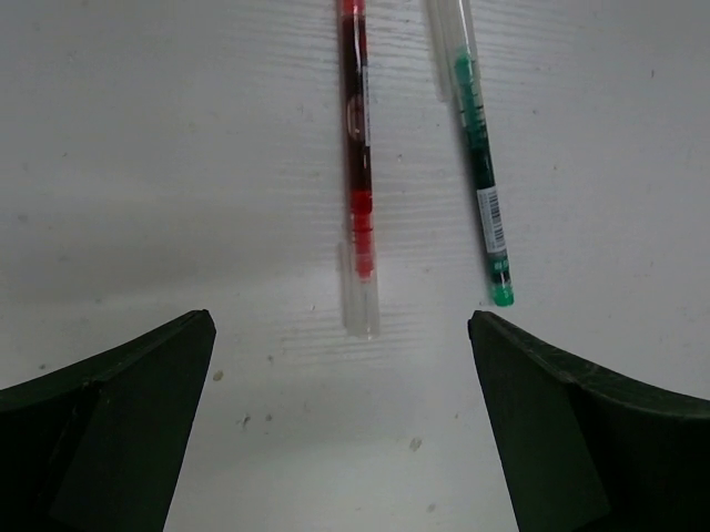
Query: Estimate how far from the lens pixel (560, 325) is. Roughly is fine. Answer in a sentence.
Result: In this image, the depth of pixel (560, 325) is roughly 22 centimeters.
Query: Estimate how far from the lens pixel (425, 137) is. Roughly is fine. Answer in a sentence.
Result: In this image, the depth of pixel (425, 137) is roughly 18 centimeters.
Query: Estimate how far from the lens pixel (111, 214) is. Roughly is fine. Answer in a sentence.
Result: In this image, the depth of pixel (111, 214) is roughly 17 centimeters.
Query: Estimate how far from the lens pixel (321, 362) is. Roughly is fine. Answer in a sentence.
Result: In this image, the depth of pixel (321, 362) is roughly 20 centimeters.
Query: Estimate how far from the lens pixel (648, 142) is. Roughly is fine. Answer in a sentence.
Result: In this image, the depth of pixel (648, 142) is roughly 20 centimeters.
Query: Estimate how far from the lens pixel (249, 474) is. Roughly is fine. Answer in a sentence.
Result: In this image, the depth of pixel (249, 474) is roughly 21 centimeters.
